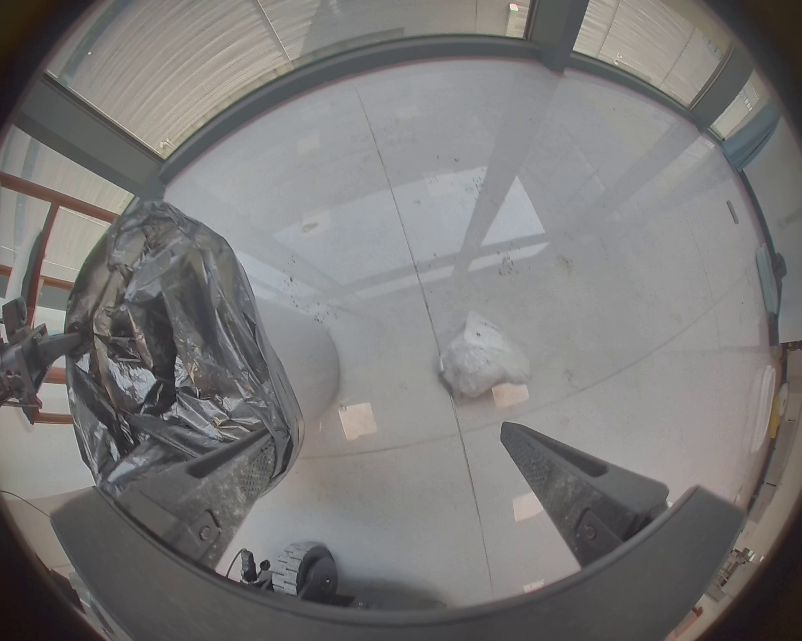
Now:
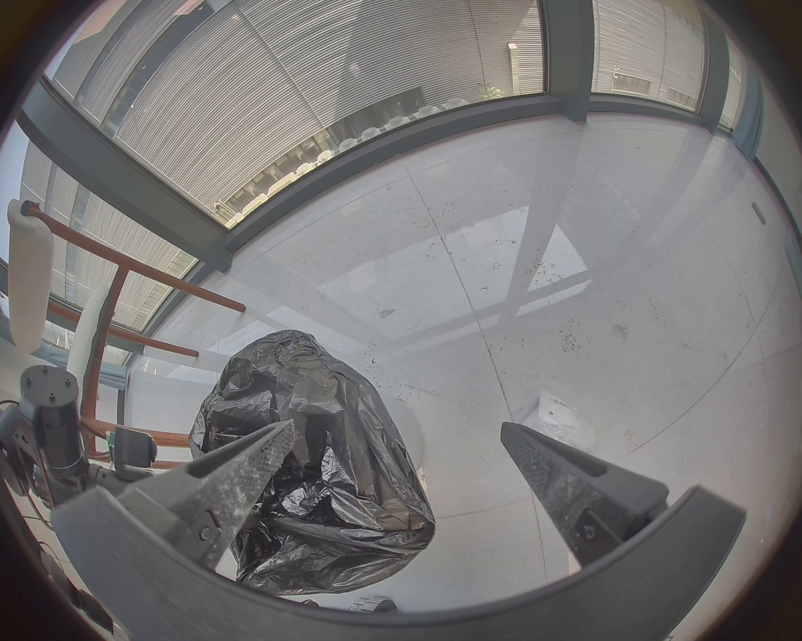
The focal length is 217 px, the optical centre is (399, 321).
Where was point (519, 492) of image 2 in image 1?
[446, 429]
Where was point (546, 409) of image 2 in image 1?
[476, 333]
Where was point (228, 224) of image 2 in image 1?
[165, 154]
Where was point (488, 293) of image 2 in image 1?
[424, 210]
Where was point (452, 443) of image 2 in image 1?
[372, 371]
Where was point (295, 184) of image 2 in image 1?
[237, 105]
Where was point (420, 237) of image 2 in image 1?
[358, 151]
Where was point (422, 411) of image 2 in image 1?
[341, 334]
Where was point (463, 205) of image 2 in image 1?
[410, 124]
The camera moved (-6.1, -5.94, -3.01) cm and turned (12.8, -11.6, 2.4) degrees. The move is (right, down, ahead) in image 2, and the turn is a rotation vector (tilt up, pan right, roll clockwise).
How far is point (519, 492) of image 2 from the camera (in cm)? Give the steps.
Same point in image 1: (446, 429)
Lens distortion: too large to triangulate
Depth ≈ 26.5 cm
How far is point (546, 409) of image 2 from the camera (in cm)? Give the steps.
Same point in image 1: (476, 333)
Lens distortion: too large to triangulate
Depth ≈ 26.3 cm
